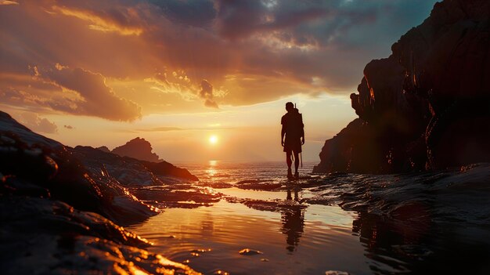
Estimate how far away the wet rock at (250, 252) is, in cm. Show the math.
Opposite edges: (238, 252), (262, 252)
Actual span: about 20.9 cm
Apparent span = 262 - 238 = 24 px
Focal length: about 310 px
Distance = focal length * actual span / apparent span = 310 * 20.9 / 24 = 270.0 cm
